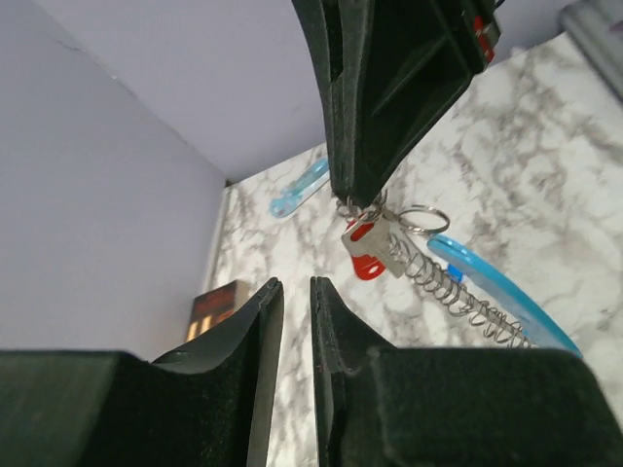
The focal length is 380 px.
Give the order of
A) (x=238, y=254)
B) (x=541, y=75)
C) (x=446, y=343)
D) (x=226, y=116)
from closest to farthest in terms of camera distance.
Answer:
(x=446, y=343) → (x=541, y=75) → (x=238, y=254) → (x=226, y=116)

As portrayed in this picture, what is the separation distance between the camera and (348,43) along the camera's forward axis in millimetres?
148

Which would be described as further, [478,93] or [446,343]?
[478,93]

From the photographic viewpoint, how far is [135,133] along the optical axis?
75.1 cm

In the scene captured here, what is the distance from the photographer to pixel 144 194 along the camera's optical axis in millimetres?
726

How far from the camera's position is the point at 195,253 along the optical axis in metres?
0.793

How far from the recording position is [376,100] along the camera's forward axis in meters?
0.156

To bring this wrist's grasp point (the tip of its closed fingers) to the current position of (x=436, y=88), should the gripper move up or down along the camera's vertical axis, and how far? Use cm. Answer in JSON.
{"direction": "up", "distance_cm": 8.7}

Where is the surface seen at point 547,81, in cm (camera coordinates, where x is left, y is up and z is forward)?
(-35.9, 24.3, 58.3)

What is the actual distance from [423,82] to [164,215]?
67.8cm

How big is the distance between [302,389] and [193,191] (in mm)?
513

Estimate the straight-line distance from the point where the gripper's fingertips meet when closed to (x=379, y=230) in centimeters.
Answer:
5.1

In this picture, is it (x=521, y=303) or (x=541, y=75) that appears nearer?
(x=521, y=303)

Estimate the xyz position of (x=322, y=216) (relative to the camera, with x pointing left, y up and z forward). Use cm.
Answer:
(-1.4, 4.0, 69.1)

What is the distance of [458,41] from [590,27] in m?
0.614

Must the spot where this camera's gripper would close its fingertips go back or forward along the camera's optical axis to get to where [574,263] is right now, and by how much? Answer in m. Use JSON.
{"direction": "forward", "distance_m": 0.279}

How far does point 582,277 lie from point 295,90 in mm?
589

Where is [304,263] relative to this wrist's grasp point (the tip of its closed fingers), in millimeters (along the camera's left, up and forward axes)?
(11, -23, 505)

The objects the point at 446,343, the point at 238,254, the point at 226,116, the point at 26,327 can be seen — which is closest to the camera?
the point at 446,343

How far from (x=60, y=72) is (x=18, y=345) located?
0.456 meters

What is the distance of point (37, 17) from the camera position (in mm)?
639

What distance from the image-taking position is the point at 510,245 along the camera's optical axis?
0.479 metres

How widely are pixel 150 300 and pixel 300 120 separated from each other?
470 mm

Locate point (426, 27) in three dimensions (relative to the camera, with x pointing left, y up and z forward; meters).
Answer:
(-0.047, 0.088, 0.158)

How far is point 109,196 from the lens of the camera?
2.155 ft

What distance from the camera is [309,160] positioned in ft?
2.638

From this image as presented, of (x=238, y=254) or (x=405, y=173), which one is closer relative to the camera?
(x=405, y=173)
